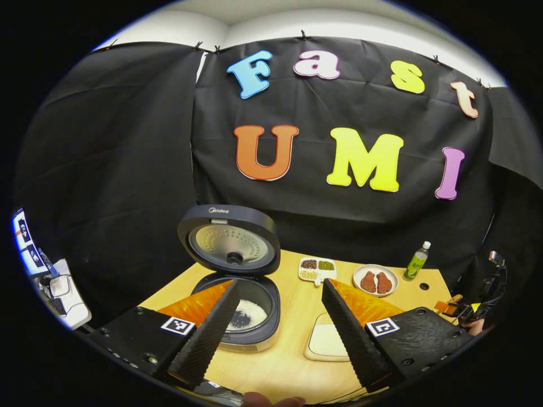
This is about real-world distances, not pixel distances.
Q: Give an estimate of the distance between point (378, 251) and point (282, 324).
A: 63cm
Q: Give an estimate of the distance between the rice cooker seen at (244, 325) and point (217, 139).
A: 91cm
Q: Give an estimate of the distance between point (188, 237) and point (149, 131).
A: 70cm
Q: Give an estimate of the distance between point (307, 195) and point (184, 172).
A: 66cm
Q: From this vantage point, how far off is the rice cooker seen at (244, 325)?
A: 35cm
Q: How far does point (184, 172) lie from the point of view of this shot?
A: 88cm
